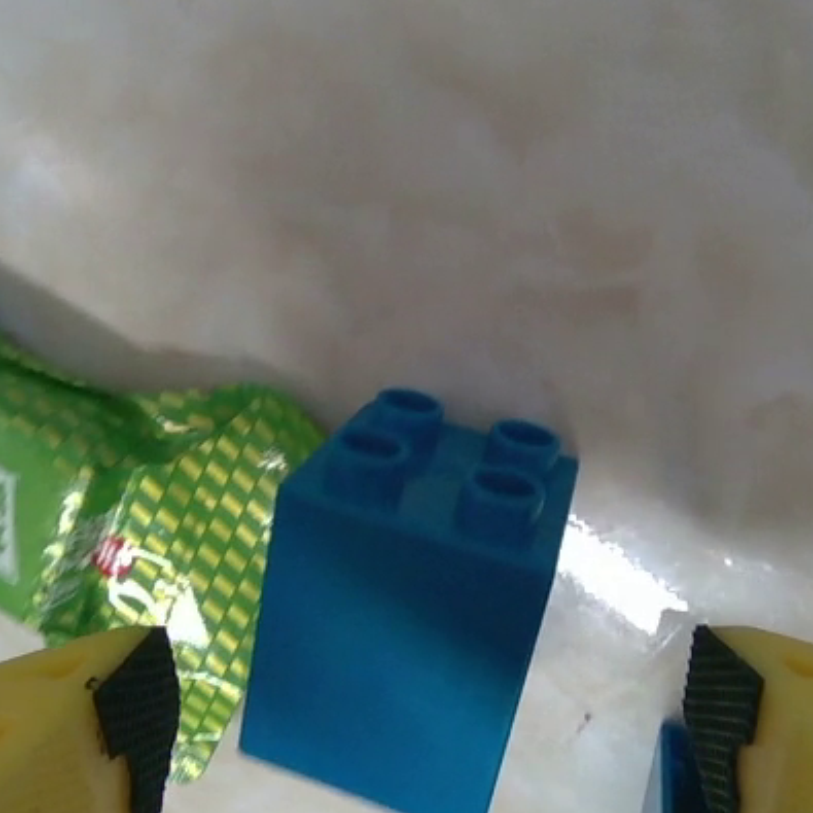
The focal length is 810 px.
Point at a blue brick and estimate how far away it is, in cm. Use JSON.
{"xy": [420, 525], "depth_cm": 8.7}
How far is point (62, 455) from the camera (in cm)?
11.4
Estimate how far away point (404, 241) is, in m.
0.110
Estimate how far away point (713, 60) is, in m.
0.095
